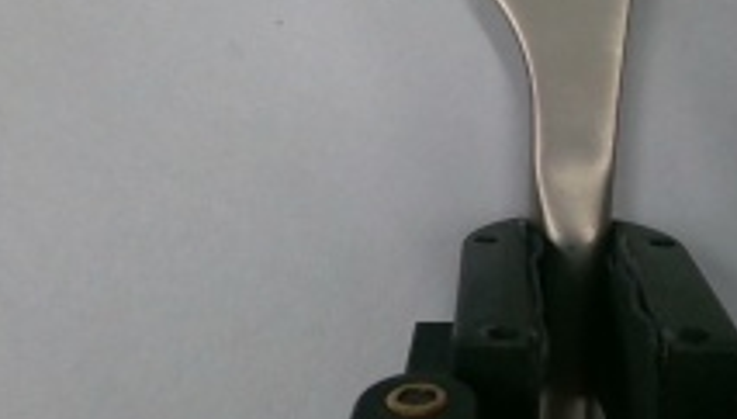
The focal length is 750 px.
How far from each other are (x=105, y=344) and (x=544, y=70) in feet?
0.241

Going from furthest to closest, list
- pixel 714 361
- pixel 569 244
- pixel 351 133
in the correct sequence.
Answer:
pixel 351 133
pixel 569 244
pixel 714 361

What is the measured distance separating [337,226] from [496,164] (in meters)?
0.024

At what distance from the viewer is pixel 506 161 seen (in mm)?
95

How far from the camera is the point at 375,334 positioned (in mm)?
108

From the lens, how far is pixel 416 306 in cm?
10.7

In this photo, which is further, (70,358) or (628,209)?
(70,358)

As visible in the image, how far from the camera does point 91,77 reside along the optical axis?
0.366 feet

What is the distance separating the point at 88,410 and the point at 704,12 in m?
0.104

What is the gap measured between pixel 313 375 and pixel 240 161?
3.2 centimetres

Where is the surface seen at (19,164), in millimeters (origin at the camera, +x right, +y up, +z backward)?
(-48, 6, -114)

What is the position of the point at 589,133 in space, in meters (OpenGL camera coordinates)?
(0.026, 0.009, -0.087)

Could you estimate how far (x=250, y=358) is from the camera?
11.1 cm

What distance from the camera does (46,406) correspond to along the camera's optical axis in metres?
0.117

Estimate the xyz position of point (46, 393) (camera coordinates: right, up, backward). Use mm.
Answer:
(-46, -27, -117)

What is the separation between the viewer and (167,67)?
0.360 ft

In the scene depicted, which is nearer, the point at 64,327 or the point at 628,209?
the point at 628,209

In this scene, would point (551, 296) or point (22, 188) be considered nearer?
point (551, 296)

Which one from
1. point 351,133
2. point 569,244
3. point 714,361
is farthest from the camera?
point 351,133

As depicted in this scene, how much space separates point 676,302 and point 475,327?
0.020 metres

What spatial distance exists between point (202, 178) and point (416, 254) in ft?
0.104

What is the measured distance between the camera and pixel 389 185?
0.106 m

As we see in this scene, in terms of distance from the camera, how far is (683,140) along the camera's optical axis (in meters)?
0.099
